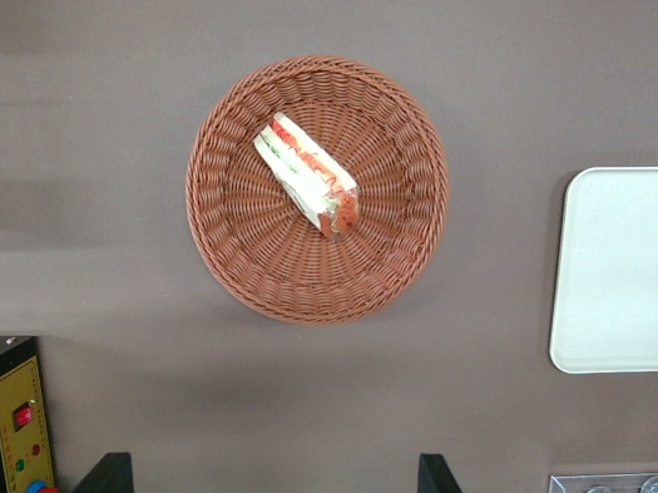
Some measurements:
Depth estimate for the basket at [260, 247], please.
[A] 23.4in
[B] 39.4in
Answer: [A] 23.4in
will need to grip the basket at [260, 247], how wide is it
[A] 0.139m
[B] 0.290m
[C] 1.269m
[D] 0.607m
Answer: [B] 0.290m
